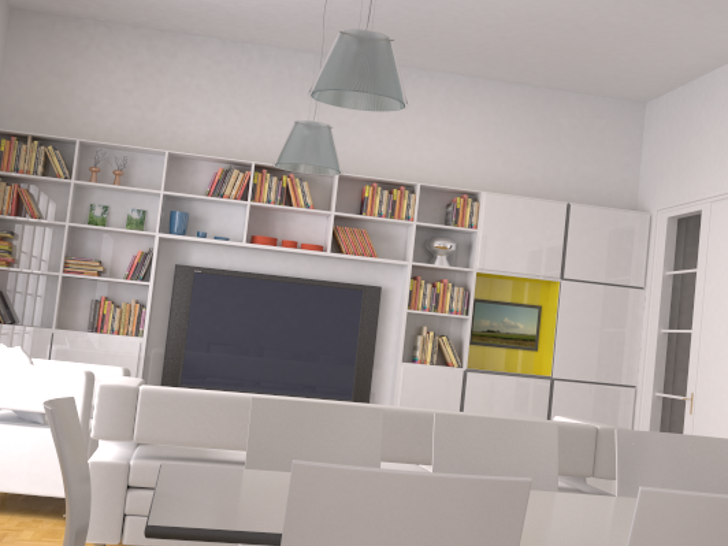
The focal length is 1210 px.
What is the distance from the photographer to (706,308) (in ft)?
28.9

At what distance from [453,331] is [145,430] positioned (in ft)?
15.6

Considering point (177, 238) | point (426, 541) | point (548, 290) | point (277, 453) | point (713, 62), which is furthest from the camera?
point (548, 290)

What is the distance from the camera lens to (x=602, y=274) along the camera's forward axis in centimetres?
1004

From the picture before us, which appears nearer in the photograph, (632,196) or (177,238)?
(177,238)

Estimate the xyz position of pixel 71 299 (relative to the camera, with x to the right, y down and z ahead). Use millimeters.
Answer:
(-2272, 200, 9760)

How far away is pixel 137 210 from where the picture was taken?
9.85m

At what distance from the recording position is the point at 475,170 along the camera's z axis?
10333 millimetres

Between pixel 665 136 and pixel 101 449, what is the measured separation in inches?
227

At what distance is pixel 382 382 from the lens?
1007 centimetres

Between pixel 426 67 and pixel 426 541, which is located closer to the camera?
pixel 426 541

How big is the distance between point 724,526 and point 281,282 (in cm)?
763

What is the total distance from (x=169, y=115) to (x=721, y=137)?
4.41m

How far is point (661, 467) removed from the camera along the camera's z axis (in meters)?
4.53

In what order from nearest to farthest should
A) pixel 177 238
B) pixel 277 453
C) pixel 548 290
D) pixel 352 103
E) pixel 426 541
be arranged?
pixel 426 541, pixel 277 453, pixel 352 103, pixel 177 238, pixel 548 290

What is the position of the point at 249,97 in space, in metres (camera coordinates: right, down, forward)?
(-0.93, -1.45, 10.10)

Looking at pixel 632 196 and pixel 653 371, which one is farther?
pixel 632 196

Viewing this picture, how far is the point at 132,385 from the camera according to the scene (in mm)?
5785

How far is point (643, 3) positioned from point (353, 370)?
390 cm

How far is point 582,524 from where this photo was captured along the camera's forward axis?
130 inches

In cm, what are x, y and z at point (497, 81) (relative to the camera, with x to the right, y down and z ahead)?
(115, -166, 1039)

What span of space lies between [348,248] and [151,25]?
2.38 m

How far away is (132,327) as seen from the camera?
31.5 ft
